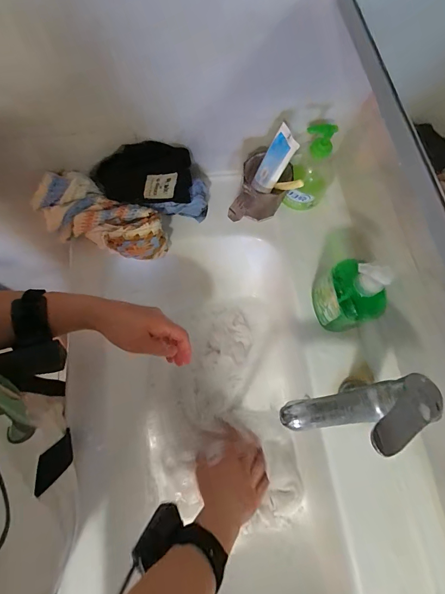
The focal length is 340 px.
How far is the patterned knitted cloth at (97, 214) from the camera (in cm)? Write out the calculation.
Opposite edges: (37, 187), (165, 253)
Physical span ≈ 22.9 cm
Span in the image = √((165 - 37)² + (253 - 187)²) = 144 px
Depth = focal length · physical span / span in the image = 340 · 22.9 / 144 = 54.1 cm
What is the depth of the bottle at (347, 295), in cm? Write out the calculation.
Opposite edges: (312, 295), (386, 295)
Physical span ≈ 10.0 cm
Span in the image = 386 - 312 = 74 px
Depth = focal length · physical span / span in the image = 340 · 10.0 / 74 = 45.9 cm
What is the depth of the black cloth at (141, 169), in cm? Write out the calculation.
Opposite edges: (90, 173), (191, 173)
Physical span ≈ 16.5 cm
Span in the image = 191 - 90 = 101 px
Depth = focal length · physical span / span in the image = 340 · 16.5 / 101 = 55.5 cm
